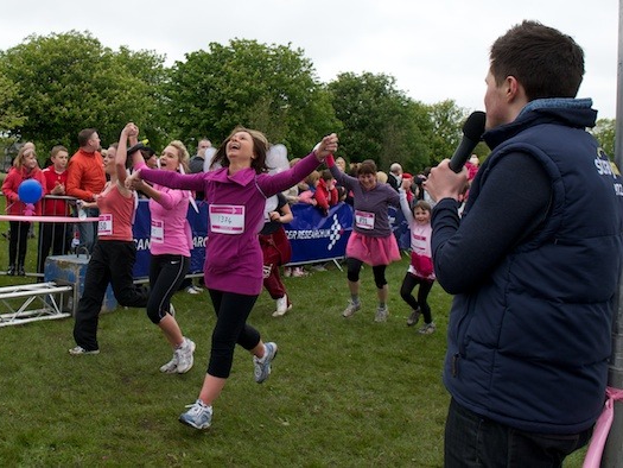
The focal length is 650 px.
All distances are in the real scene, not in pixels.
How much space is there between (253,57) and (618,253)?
57421 millimetres

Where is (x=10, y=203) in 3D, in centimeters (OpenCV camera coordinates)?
(-446, -45, 964)

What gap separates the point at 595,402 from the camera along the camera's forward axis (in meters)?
1.96

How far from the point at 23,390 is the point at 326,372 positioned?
8.71 feet

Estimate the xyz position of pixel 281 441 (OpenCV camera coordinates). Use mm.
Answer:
(-208, 1454, 4589)

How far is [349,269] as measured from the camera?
854 cm

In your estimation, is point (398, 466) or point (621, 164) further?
point (398, 466)

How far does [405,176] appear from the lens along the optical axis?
18.0 metres

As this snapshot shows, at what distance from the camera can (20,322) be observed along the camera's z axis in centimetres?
702

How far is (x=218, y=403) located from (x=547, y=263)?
12.7 feet

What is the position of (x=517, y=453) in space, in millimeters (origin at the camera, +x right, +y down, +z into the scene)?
(592, 628, 1879)

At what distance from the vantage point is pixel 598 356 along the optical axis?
1.94 meters

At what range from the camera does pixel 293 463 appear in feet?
13.9

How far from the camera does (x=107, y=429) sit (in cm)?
455

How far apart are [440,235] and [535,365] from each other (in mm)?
480

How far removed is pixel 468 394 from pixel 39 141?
5096cm

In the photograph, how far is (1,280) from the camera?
943 centimetres

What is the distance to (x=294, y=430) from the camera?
4792 millimetres

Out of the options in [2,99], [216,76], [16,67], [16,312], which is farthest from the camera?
[216,76]

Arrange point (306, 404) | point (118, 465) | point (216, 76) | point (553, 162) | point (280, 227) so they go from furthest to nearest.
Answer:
point (216, 76) > point (280, 227) > point (306, 404) > point (118, 465) > point (553, 162)

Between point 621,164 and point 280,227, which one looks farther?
point 280,227

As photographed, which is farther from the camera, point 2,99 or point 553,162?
point 2,99

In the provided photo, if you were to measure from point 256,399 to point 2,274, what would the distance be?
228 inches
